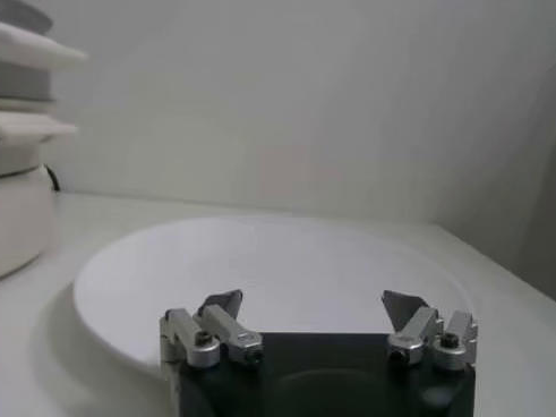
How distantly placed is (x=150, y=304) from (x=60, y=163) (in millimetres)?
434

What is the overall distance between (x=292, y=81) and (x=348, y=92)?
91 millimetres

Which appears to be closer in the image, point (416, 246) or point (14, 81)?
point (14, 81)

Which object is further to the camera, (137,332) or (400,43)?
(400,43)

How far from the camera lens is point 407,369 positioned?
13.7 cm

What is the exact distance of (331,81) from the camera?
585mm

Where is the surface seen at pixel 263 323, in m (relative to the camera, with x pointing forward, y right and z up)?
(0.286, -0.011, -0.089)

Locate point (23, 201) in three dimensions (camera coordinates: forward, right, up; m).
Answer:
(0.328, -0.219, 0.006)

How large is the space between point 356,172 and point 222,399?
1.778 ft

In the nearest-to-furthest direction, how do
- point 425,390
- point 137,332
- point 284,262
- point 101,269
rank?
1. point 425,390
2. point 137,332
3. point 101,269
4. point 284,262

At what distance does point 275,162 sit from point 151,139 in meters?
0.203

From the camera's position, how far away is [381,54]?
57.5 centimetres

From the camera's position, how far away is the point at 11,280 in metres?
0.325

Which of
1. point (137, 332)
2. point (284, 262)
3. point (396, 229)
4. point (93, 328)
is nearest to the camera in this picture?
point (93, 328)

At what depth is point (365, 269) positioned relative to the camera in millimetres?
384

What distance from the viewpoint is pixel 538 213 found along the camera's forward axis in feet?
2.147

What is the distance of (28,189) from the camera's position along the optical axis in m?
0.335

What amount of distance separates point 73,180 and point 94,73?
176mm

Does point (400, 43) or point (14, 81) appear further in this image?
point (400, 43)

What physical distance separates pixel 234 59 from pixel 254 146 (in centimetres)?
13.6

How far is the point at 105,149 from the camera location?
1.993ft

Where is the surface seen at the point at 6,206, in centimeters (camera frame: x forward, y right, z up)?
(30.9, -22.0, 0.1)

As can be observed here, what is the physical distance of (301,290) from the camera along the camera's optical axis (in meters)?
0.343
